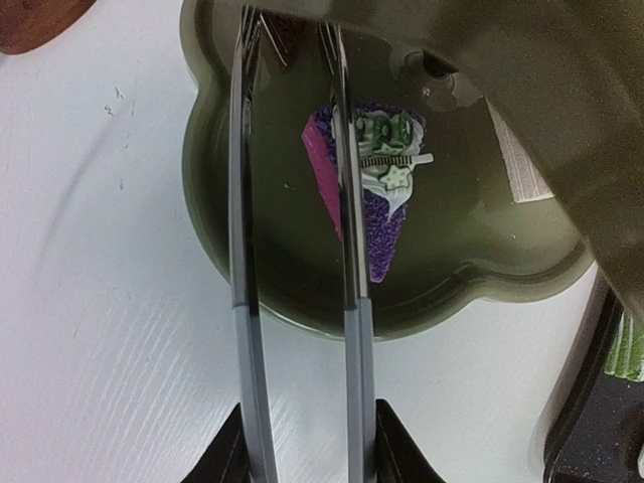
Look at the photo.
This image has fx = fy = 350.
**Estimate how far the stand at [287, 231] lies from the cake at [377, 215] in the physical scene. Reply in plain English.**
Estimated: 0.041 metres.

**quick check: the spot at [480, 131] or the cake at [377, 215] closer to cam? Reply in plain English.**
I'd say the cake at [377, 215].

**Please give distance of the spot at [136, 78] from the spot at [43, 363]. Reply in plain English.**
Approximately 0.161 metres.

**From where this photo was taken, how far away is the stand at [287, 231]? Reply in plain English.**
About 0.150 metres from the camera.

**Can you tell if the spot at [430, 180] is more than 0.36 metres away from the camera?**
No.

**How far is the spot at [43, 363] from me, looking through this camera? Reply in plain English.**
0.138 metres.

